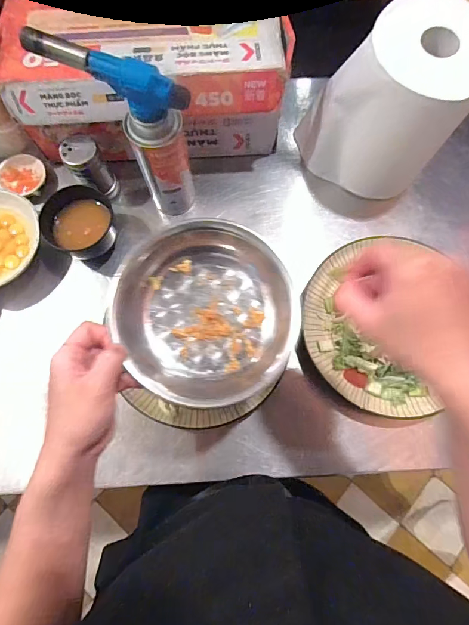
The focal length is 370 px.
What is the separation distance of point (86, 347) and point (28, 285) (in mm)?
259

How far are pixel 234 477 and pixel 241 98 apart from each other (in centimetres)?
48.6

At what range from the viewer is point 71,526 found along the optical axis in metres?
0.309

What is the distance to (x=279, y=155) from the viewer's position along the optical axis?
59.2cm

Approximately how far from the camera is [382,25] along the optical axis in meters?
0.401

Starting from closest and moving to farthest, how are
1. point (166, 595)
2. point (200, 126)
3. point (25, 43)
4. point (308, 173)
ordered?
point (166, 595), point (25, 43), point (200, 126), point (308, 173)

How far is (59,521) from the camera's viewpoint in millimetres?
298

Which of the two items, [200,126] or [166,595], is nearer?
[166,595]

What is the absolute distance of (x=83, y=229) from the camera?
0.518m

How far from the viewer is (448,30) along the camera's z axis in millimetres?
405

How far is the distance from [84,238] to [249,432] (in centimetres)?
34.6

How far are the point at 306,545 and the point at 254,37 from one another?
1.851 ft

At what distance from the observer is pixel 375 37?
0.404 m

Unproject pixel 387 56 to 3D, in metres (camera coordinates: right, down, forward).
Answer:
(0.165, -0.275, 0.401)

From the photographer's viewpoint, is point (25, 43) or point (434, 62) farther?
point (434, 62)

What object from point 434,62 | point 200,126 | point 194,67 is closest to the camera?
point 434,62

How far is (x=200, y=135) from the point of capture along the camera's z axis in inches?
21.53

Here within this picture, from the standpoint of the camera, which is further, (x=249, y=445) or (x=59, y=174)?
(x=59, y=174)

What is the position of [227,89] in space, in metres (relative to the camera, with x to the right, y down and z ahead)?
(-0.009, -0.275, 0.459)

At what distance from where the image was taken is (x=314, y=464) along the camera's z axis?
0.490 m

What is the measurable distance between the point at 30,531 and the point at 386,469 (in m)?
0.400

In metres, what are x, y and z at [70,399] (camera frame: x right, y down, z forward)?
(-0.129, 0.069, 0.293)

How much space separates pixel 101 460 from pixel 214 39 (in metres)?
0.545
